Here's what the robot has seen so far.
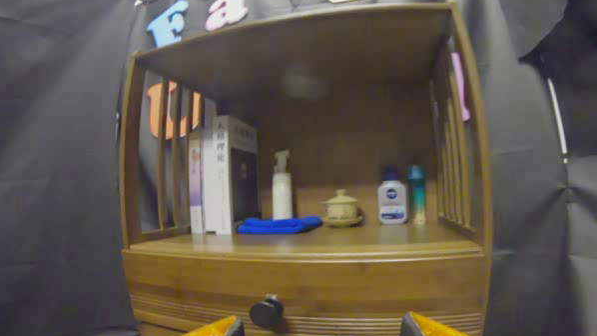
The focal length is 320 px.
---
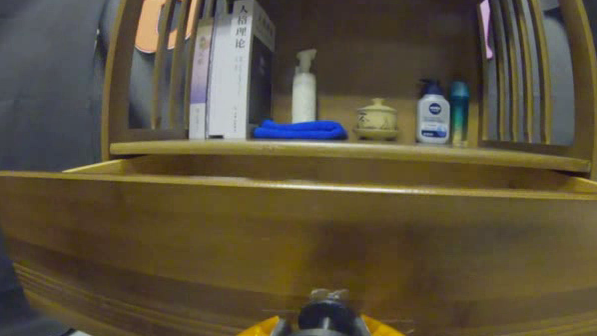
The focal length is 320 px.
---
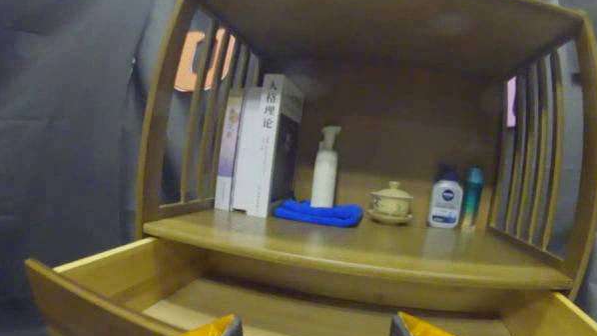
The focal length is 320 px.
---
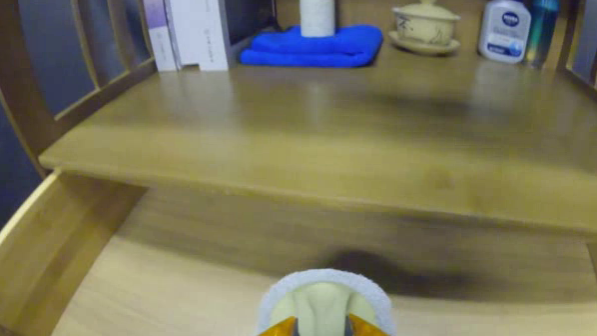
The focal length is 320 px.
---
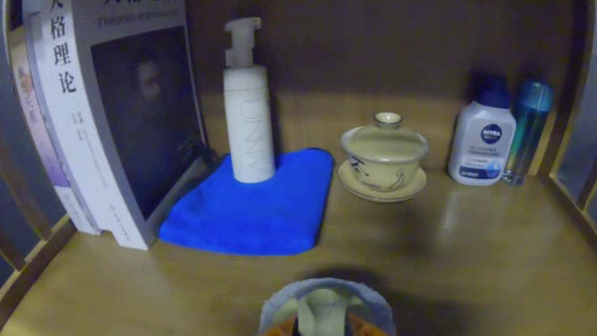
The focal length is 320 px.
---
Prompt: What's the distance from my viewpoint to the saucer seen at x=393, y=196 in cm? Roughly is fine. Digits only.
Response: 28

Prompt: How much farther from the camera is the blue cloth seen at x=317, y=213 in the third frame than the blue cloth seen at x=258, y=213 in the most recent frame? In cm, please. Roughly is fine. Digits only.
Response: 27

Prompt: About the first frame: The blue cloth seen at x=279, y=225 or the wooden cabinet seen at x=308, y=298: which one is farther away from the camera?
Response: blue cloth

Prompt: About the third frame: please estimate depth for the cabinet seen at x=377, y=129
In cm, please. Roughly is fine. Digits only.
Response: 65

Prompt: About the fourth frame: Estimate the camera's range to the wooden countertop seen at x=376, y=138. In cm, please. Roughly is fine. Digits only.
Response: 18

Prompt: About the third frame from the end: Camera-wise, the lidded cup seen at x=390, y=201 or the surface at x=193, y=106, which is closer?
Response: surface at x=193, y=106

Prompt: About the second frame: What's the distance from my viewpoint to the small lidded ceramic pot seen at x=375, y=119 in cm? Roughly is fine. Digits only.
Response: 53

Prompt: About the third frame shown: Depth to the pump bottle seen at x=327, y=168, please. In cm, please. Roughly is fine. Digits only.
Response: 62

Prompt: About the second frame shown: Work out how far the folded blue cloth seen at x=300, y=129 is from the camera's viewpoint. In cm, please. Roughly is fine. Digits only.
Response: 49

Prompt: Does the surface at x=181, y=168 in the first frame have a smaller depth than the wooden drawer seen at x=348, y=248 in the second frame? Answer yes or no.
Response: No

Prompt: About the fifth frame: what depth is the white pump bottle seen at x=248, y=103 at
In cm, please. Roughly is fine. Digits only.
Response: 29

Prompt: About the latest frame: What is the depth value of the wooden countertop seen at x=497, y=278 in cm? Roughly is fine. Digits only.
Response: 19

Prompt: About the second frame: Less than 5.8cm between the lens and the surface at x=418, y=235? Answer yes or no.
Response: No

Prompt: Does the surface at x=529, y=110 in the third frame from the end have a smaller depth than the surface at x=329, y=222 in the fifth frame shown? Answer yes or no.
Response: No

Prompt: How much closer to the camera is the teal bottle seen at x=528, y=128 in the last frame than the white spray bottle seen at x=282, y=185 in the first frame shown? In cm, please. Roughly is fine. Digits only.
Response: 45

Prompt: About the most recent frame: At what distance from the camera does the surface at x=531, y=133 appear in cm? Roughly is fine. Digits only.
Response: 27

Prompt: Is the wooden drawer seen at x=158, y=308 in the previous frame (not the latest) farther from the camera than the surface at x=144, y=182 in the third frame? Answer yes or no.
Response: No

